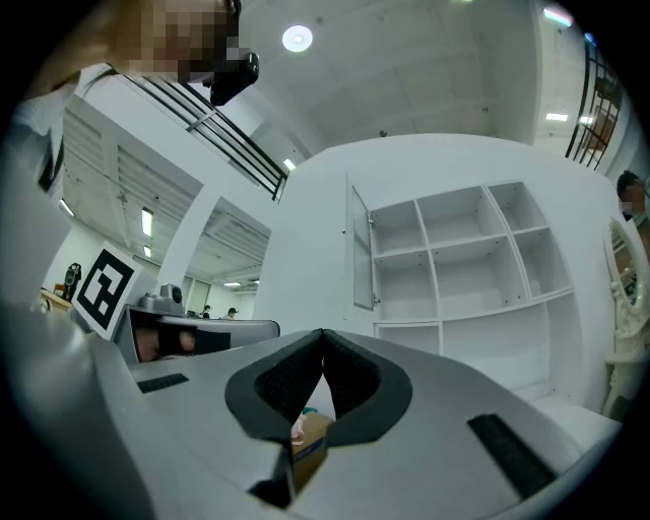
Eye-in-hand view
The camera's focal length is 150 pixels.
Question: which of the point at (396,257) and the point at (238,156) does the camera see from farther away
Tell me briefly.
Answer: The point at (238,156) is farther.

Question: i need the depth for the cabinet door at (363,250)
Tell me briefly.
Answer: The camera is 64.1 cm from the cabinet door at (363,250).

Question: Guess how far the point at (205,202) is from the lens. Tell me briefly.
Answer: Roughly 123.3 cm.

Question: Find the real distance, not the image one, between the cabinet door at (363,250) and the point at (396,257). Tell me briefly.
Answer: 22.0 cm or so.

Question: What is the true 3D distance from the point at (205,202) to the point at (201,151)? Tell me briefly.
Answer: About 59.5 cm apart.

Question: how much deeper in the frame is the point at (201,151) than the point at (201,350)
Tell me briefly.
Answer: 107.8 cm, approximately.

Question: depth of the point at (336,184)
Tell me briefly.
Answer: Close to 166.9 cm.

